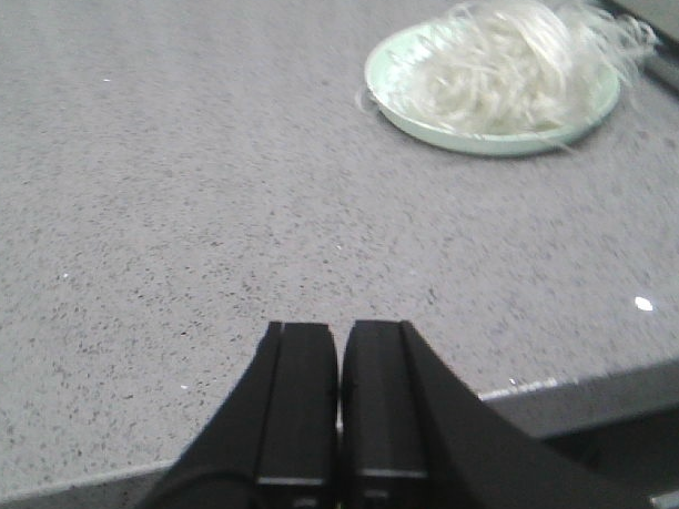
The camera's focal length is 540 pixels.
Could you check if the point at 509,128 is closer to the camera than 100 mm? nope
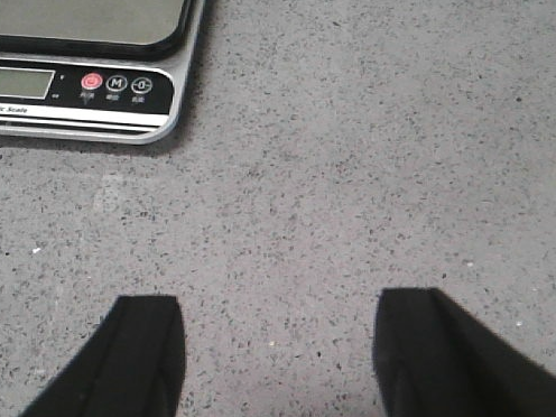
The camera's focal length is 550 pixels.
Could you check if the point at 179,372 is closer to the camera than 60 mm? nope
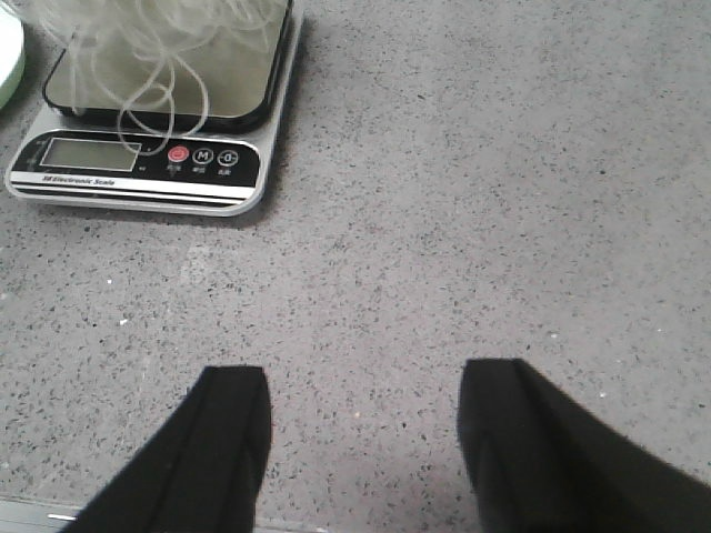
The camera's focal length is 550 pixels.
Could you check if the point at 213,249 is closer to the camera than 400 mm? yep
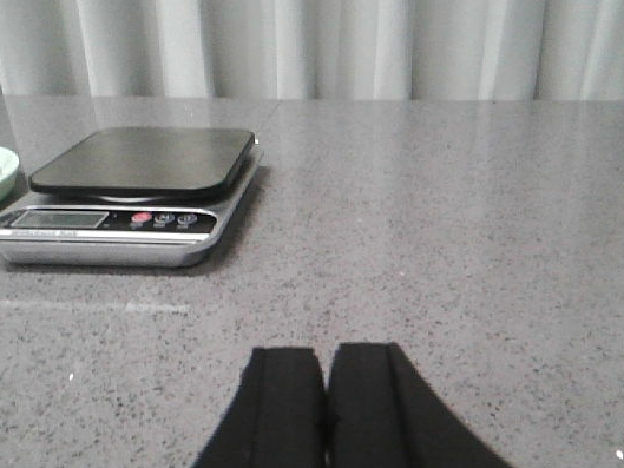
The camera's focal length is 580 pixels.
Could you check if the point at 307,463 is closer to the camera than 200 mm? yep
